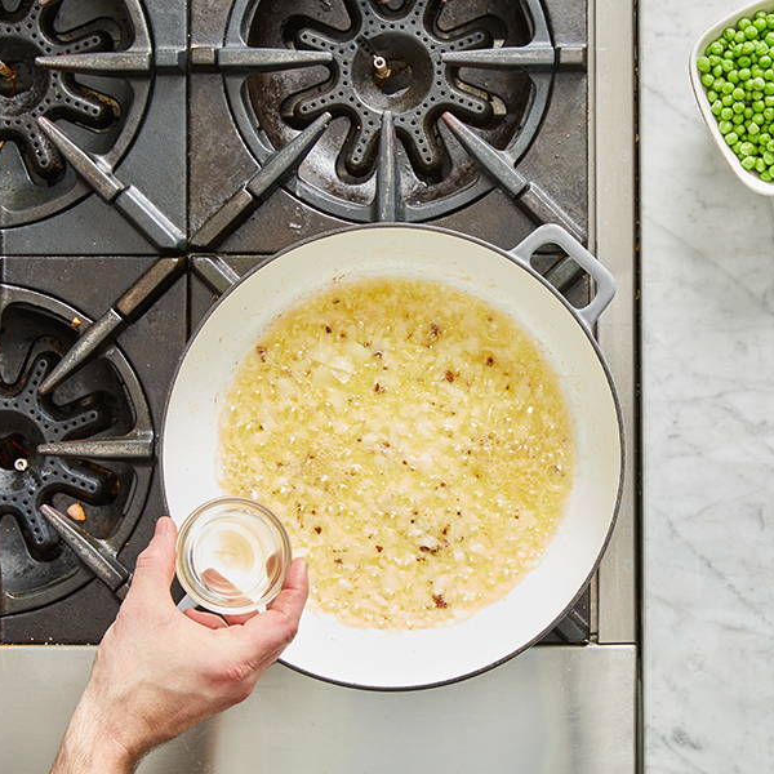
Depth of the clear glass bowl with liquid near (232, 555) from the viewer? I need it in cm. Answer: roughly 100.6 centimeters
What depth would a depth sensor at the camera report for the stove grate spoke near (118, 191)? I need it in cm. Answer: roughly 106.0 centimeters
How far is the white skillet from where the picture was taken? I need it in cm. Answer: roughly 107.2 centimeters
